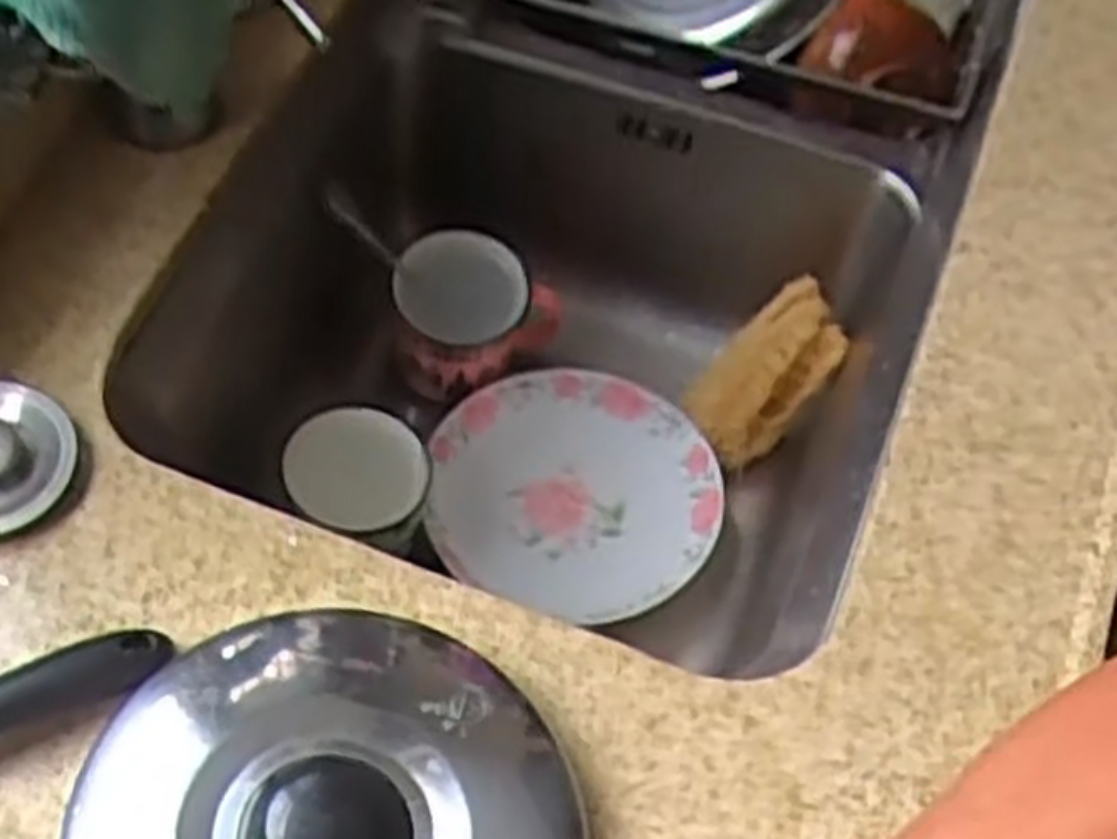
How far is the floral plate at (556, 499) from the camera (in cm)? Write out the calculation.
Edges: (425, 497), (725, 497)
Physical span ≈ 19.6 cm
Span in the image = 725 − 425 = 300 px
Focal length ≈ 1320 px
Depth = focal length × physical span / span in the image = 1320 × 19.6 / 300 = 86.2 cm
